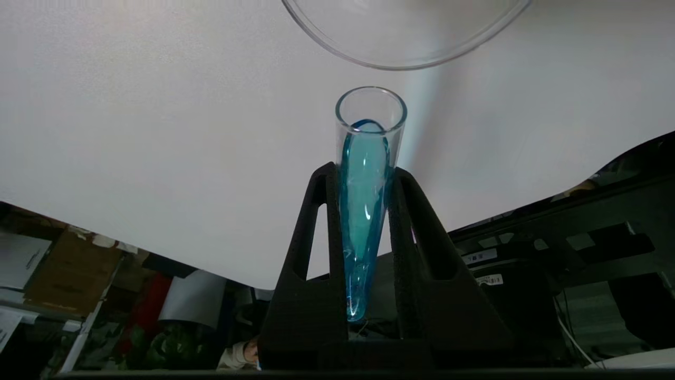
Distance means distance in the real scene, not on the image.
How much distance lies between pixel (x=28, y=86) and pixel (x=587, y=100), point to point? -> 0.330 m
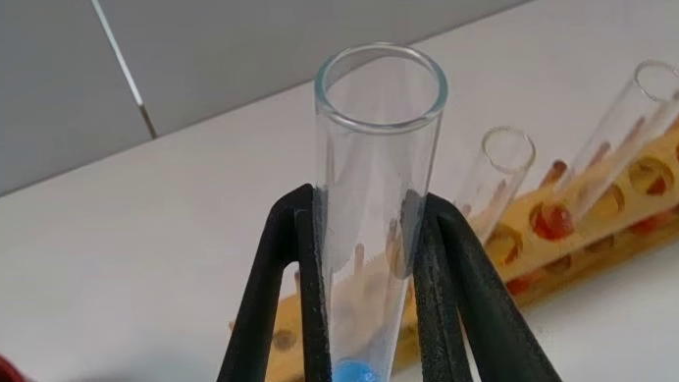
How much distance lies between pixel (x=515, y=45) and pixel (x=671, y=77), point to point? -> 0.270 m
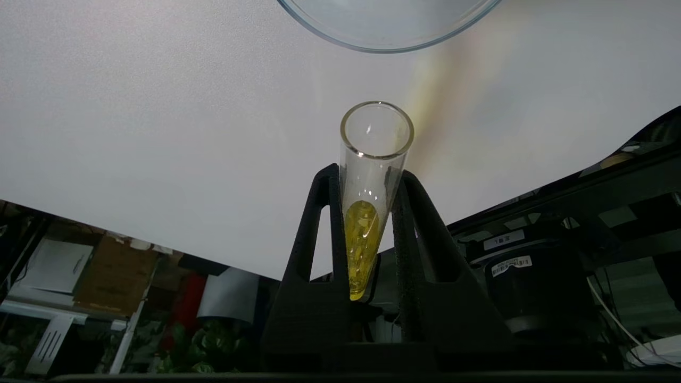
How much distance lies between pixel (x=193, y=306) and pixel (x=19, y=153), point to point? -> 2.178 m
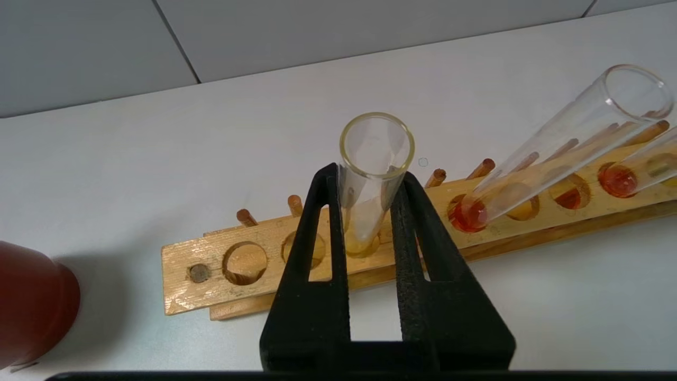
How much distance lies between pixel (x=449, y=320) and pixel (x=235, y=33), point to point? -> 0.291 m
